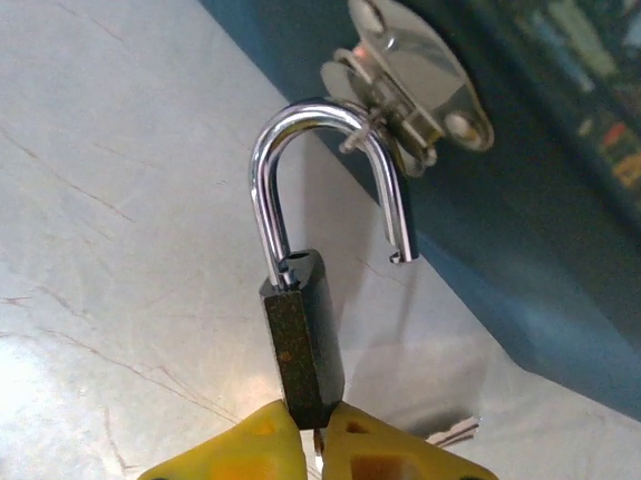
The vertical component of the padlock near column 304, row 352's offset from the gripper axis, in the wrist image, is 2.4 centimeters up.
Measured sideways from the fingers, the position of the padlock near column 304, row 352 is 0.2 centimeters left.
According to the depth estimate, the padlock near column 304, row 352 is 8.0 centimeters from the camera.
